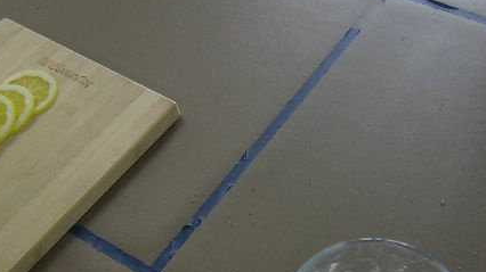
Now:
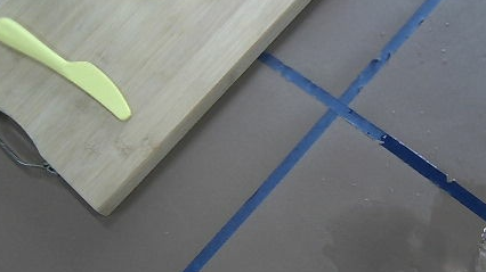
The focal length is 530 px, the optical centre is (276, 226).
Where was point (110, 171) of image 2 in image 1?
out of view
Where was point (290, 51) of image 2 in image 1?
[102, 223]
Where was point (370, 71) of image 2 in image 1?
[181, 237]
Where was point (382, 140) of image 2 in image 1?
out of view
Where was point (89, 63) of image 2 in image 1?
out of view
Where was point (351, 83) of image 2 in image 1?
[164, 250]
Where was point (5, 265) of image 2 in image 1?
out of view
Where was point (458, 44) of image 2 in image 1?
[264, 207]
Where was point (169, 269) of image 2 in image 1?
out of view
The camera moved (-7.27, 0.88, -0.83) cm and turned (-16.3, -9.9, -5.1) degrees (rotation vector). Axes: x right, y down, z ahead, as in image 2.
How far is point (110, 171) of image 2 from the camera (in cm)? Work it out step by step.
In image 1: out of view, so can't triangulate
Depth by eye ~ 42.7 cm
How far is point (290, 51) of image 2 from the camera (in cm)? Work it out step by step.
In image 1: (102, 223)
Lens distortion: small
With the camera's turn undone = (102, 223) rotated by (16.3, 9.9, 5.1) degrees = (201, 59)
Shift in x = 201 - 290 = -89 px
Pixels from centre = 201 - 276 = -75 px
Depth = (focal length * move right - pixels from centre * move ahead) / shift = (530 * (-7.27) - (-75) * (-0.83)) / (-89) = (-3853.1 - 62.25) / (-89) = -3915.35 / (-89) = 44.0 cm
